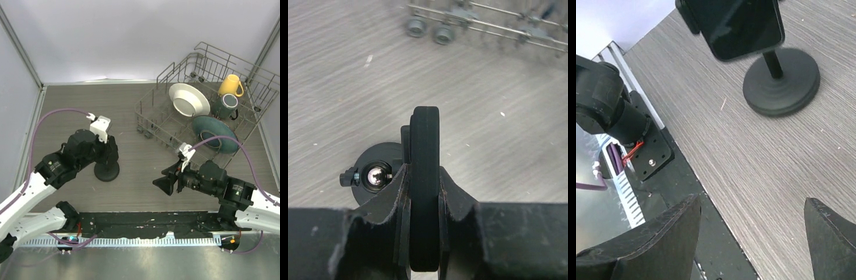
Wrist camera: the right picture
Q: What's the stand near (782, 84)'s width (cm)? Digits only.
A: 11
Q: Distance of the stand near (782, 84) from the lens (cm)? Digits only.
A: 39
